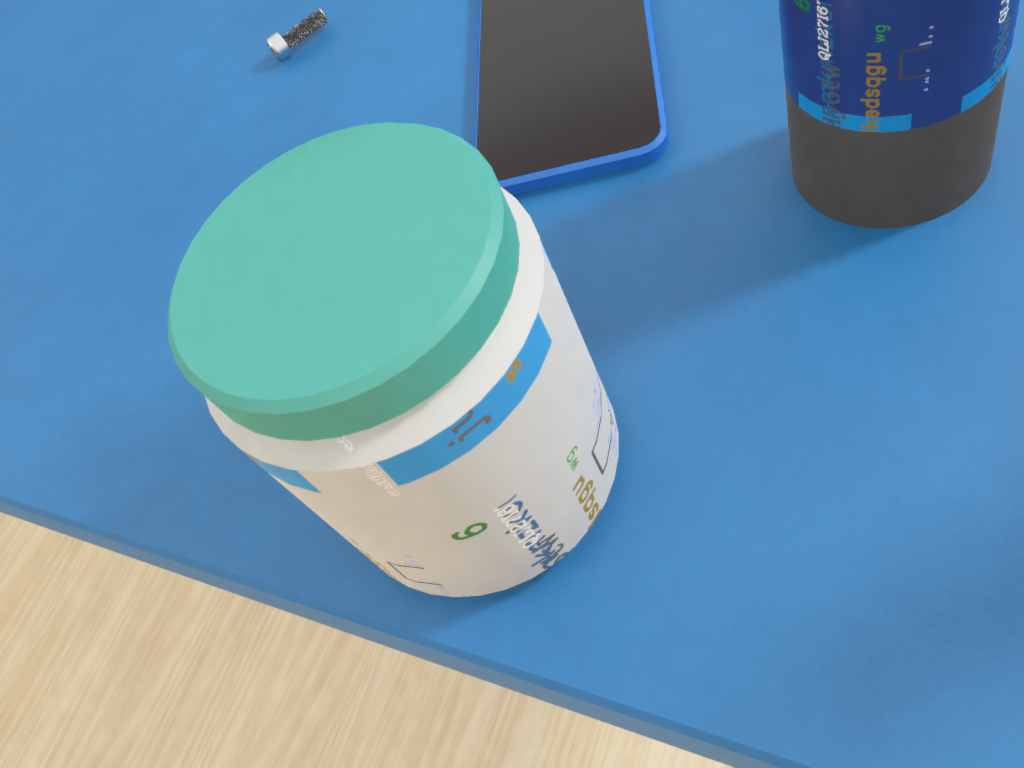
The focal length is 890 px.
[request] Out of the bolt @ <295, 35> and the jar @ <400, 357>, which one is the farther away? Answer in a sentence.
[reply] Comparing the jar @ <400, 357> and the bolt @ <295, 35>, the more distant object is the bolt.
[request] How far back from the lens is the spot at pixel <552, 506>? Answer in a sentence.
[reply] The distance from the camera to the spot at pixel <552, 506> comes out to 8.8in.
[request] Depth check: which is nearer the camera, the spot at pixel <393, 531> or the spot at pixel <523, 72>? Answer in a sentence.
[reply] Of the spot at pixel <393, 531> and the spot at pixel <523, 72>, the camera is closer to the spot at pixel <393, 531>.
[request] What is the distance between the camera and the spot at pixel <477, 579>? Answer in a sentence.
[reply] The z-distance from the camera to the spot at pixel <477, 579> is 9.3in.
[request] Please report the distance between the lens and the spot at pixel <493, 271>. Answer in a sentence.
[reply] Looking through the camera, the spot at pixel <493, 271> is about 6.9in away.
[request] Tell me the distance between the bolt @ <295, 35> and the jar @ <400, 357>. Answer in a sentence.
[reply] Measured in 3D, the distance from the bolt @ <295, 35> to the jar @ <400, 357> is 12.5in.
